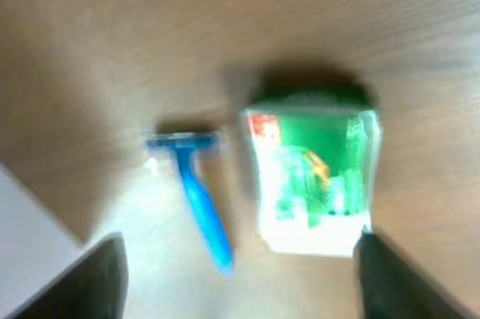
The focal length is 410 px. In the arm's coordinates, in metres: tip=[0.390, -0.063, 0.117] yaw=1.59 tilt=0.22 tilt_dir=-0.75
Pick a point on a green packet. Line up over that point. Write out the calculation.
Green packet: pixel (312, 127)
Going straight down, the gripper lands at: (266, 45)
Offset right in the image ≈ 0.024 m
Offset up in the image ≈ -0.024 m
Image right, in the arm's axes = (cos(yaw), sin(yaw)) = (cos(1.59), sin(1.59)) = (-0.019, 1.000)
Image up, in the arm's axes = (-sin(yaw), cos(yaw)) = (-1.000, -0.019)
Move = offset right * image right + offset up * image up = 0.024 * (-0.019, 1.000) + (-0.024) * (-1.000, -0.019) = (0.024, 0.024) m
New position = tip + move = (0.390, -0.063) + (0.024, 0.024) = (0.414, -0.039) m
Length of the move = sqrt(0.024^2 + 0.024^2) = 0.034 m
Lined up to begin with (within 0.02 m)? 0.034 >= 0.02, so no
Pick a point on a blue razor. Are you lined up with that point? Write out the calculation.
Blue razor: pixel (183, 144)
Going straight down, the gripper lands at: (266, 45)
Offset right in the image ≈ -0.041 m
Offset up in the image ≈ -0.057 m
Image right, in the arm's axes = (cos(yaw), sin(yaw)) = (cos(1.59), sin(1.59)) = (-0.019, 1.000)
Image up, in the arm's axes = (-sin(yaw), cos(yaw)) = (-1.000, -0.019)
Move = offset right * image right + offset up * image up = -0.041 * (-0.019, 1.000) + (-0.057) * (-1.000, -0.019) = (0.058, -0.040) m
New position = tip + move = (0.390, -0.063) + (0.058, -0.040) = (0.448, -0.103) m
Length of the move = sqrt(0.058^2 + (-0.040)^2) = 0.070 m
Lined up (within 0.02 m)? 0.070 >= 0.02, so no
